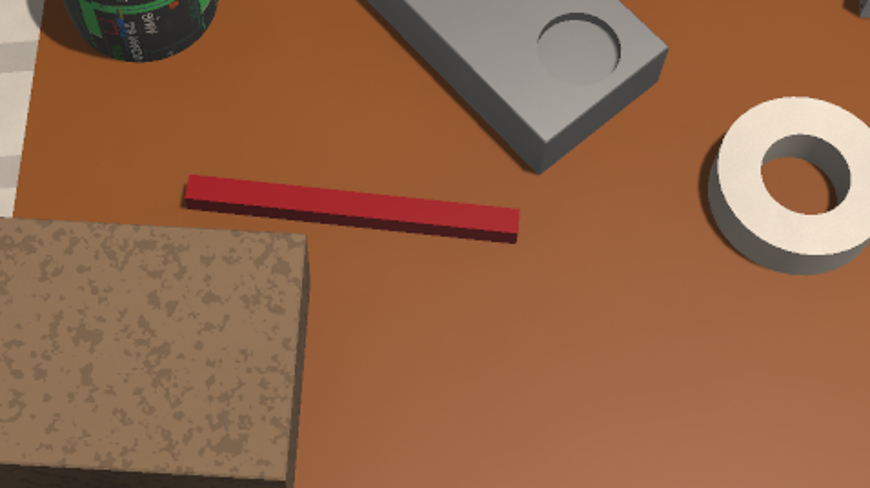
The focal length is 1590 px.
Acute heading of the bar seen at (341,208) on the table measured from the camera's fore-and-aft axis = 89 degrees
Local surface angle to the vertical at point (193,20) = 3 degrees
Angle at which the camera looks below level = 67 degrees
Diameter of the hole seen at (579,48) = 3 centimeters
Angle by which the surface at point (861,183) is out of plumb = 90 degrees
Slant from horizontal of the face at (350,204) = 1 degree
